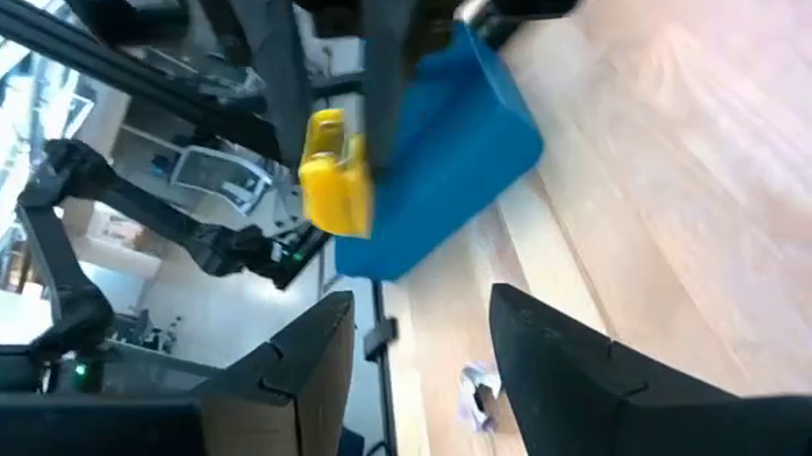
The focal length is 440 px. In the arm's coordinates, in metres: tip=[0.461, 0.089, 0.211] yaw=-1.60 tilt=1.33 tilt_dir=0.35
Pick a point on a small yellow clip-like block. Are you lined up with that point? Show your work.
Small yellow clip-like block: at (332, 170)
Going straight down, the gripper lands at: (802, 453)
Gap right in the image ≈ 0.006 m, ignoring height (the point only appears left of the landing spot because of the viewpoint)
Gap up in the image ≈ 0.023 m
Image right, in the arm's axes = (cos(yaw), sin(yaw)) = (cos(-1.60), sin(-1.60)) = (-0.029, -1.000)
Image up, in the arm's axes = (-sin(yaw), cos(yaw)) = (1.000, -0.029)
Move = gap right · image right + gap up · image up = 0.006 · (-0.029, -1.000) + 0.023 · (1.000, -0.029) = (0.023, -0.007) m
Target = tip + move = (0.461, 0.089) + (0.023, -0.007) = (0.484, 0.082) m
Length of the move = √(0.023² + (-0.007)²) = 0.024 m
Lined up (within 0.02 m)? 0.024 ≥ 0.02, so no
